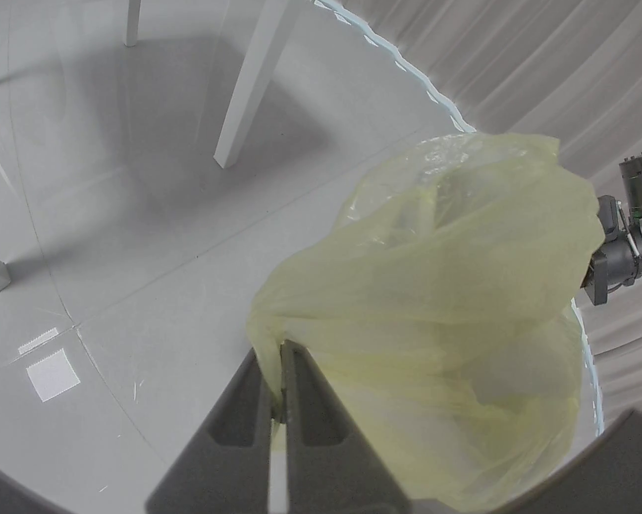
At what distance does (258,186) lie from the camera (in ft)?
1.204

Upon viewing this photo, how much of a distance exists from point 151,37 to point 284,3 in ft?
1.528

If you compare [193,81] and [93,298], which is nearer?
[93,298]

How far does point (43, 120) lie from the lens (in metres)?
0.201

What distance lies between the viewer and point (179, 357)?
0.244m

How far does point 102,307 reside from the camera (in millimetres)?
213

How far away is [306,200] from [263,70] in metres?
0.220

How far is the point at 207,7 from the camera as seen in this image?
19.30 inches

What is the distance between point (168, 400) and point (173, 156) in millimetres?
312

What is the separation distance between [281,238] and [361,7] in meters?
1.450

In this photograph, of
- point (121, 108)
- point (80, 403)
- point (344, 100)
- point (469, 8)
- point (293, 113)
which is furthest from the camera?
point (469, 8)

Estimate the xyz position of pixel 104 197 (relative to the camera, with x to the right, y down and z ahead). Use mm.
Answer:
(-264, -66, 241)

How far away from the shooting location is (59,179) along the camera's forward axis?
8.22 inches

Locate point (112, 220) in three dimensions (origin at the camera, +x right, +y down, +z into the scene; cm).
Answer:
(-24.5, -3.6, 24.0)

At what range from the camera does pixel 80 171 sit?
0.228m

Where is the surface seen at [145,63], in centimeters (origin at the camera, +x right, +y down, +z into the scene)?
(-32.2, -36.1, 32.5)

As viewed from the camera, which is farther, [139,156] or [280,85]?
[280,85]

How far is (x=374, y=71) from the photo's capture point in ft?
2.701

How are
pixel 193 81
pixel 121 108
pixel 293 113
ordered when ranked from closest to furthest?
pixel 121 108 < pixel 193 81 < pixel 293 113

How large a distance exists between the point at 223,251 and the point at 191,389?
6.49 inches

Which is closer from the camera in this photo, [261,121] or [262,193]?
[262,193]

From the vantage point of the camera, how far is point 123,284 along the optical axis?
232 mm

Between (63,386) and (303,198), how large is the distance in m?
0.402
